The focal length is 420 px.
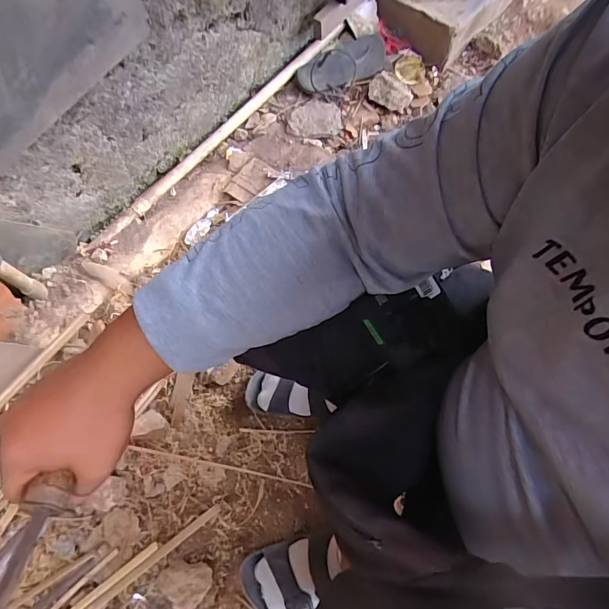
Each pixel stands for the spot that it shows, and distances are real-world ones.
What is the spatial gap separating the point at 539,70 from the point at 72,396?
0.368 metres

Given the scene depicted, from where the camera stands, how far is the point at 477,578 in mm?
255

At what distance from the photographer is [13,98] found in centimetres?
58.3

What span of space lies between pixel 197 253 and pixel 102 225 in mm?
638

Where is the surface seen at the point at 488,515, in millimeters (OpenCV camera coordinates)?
(138, 158, 310)

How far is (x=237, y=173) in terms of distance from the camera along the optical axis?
935mm

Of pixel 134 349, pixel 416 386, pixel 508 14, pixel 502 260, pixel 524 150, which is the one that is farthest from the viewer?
pixel 508 14

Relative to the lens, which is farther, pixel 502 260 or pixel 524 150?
pixel 502 260

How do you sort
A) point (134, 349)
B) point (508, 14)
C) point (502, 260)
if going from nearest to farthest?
point (502, 260), point (134, 349), point (508, 14)

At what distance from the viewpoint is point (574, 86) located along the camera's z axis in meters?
0.210

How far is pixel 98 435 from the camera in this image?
1.023 ft

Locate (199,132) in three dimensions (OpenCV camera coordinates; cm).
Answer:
(-23.4, -38.4, 92.6)

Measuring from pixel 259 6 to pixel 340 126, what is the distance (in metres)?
0.304

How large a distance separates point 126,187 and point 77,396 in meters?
0.658

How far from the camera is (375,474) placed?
0.384m

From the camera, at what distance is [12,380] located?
2.367 feet

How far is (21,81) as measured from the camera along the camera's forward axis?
575mm

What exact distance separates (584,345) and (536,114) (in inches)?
5.12

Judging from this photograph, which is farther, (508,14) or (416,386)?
(508,14)

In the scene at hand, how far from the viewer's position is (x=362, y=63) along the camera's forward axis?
41.87 inches

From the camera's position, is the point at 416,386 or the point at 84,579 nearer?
the point at 416,386

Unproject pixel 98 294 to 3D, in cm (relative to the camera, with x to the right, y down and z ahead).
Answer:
(-40.5, -2.0, 81.9)

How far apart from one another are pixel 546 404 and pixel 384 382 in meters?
0.133
